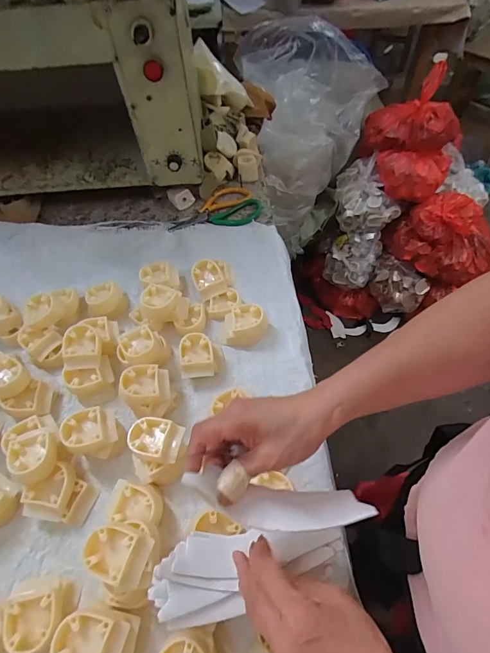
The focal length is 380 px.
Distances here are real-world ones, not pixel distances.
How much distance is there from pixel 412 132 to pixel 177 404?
115.5cm

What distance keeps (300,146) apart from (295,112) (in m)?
0.091

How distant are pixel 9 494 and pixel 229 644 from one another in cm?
29.6

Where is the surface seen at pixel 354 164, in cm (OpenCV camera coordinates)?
(38.6, -57.4, 133.3)

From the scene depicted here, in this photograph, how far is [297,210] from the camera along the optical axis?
1.224 meters

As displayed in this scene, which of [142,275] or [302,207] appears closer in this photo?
[142,275]

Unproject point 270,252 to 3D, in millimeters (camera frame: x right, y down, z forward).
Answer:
(44, -131, 671)

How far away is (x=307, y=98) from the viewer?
1.068 metres

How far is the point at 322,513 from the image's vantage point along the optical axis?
12.01 inches

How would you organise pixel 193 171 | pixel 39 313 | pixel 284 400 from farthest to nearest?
1. pixel 193 171
2. pixel 39 313
3. pixel 284 400

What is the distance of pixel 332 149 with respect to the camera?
3.822 ft

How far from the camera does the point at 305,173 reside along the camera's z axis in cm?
114.3

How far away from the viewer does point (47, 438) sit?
0.452 m

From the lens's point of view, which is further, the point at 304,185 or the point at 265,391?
the point at 304,185

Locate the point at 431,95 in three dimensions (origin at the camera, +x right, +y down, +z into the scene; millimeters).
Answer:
(593, -734, 1202)

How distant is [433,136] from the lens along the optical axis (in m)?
1.168

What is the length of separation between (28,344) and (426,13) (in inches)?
66.98

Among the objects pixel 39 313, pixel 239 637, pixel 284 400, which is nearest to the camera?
pixel 284 400

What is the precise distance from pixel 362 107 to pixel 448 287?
67.5 cm

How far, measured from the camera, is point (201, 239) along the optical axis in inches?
27.19

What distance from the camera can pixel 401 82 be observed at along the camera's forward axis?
2.268 m

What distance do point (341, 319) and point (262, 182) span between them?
2.613ft

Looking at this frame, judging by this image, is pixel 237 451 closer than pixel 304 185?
Yes
